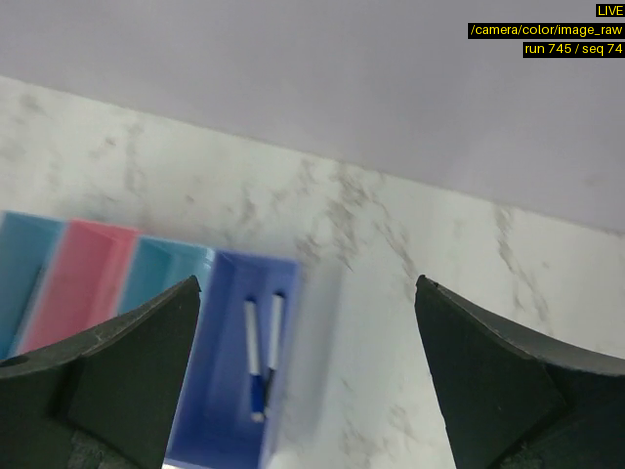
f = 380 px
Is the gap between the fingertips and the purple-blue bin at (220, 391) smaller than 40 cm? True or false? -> True
